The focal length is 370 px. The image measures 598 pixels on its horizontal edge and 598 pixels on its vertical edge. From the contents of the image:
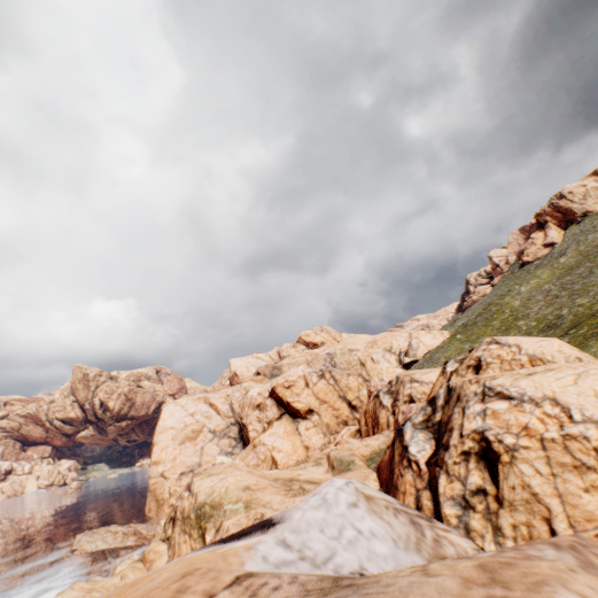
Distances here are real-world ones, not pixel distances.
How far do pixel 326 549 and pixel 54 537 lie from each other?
242 ft

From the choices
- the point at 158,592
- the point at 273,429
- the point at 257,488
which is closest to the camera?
the point at 158,592

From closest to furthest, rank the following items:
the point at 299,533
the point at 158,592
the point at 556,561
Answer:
1. the point at 556,561
2. the point at 158,592
3. the point at 299,533

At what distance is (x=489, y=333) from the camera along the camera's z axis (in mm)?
69882

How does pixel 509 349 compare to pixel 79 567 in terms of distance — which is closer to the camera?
pixel 509 349

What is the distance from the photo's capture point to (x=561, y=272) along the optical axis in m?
75.7

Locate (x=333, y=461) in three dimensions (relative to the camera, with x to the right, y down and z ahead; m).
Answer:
(3.25, 15.81, 34.01)

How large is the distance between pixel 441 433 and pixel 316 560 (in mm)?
15164

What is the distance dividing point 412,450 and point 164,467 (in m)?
61.8

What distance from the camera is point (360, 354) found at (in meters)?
74.5

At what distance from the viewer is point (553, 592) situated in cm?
250

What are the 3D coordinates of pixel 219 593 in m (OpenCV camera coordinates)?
(-0.80, 3.00, 3.45)

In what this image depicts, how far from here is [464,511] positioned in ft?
46.3

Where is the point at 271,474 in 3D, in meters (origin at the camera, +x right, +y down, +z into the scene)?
(-2.69, 17.16, 34.07)

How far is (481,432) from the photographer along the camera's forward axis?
15.2 metres

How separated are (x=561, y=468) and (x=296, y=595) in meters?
13.4

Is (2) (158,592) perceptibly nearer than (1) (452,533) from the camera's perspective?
Yes

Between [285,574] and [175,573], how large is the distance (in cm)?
158

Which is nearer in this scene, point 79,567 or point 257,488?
point 257,488

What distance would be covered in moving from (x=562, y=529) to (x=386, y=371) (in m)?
65.1

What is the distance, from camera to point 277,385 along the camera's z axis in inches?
2666

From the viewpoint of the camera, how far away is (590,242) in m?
81.6

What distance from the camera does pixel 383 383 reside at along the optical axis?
53.7 meters
